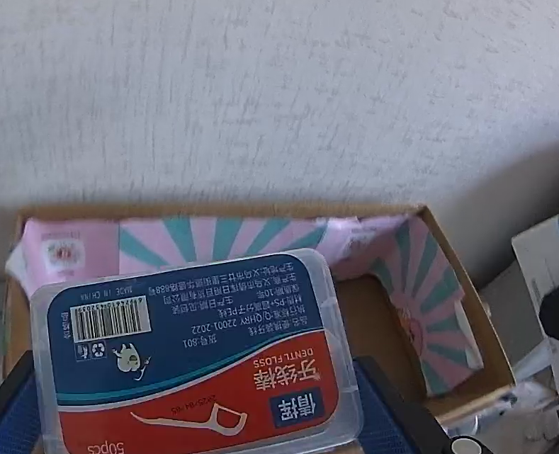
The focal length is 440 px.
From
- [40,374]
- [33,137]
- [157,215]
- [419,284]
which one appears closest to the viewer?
[40,374]

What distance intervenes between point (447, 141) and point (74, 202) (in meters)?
0.262

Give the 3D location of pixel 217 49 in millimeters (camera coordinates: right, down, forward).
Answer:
(-28, -89, 205)

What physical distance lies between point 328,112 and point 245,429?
0.204m

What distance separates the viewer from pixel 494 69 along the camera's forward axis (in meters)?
0.257

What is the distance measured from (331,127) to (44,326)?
21.3 cm

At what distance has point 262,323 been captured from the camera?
0.338 ft

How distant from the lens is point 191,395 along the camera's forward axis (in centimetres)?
9.1

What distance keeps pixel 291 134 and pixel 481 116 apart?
148 millimetres

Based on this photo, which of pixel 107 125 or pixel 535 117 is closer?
pixel 107 125

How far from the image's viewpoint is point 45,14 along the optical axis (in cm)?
16.0

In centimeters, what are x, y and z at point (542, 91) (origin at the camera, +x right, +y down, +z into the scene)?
(20.7, -10.6, 28.3)

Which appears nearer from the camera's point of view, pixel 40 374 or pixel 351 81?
pixel 40 374

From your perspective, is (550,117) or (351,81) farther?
(550,117)

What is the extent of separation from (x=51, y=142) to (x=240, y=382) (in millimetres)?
187

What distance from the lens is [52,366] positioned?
0.089m

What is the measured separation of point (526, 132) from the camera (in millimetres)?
317

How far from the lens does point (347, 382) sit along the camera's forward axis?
0.330 feet

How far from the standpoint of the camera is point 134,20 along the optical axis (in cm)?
17.8

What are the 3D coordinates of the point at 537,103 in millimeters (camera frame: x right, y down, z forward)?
(208, -98, 294)

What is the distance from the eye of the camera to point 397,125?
11.02 inches

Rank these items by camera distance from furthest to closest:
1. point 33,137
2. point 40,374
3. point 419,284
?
point 419,284 > point 33,137 > point 40,374

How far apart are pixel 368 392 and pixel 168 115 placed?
18.2 centimetres
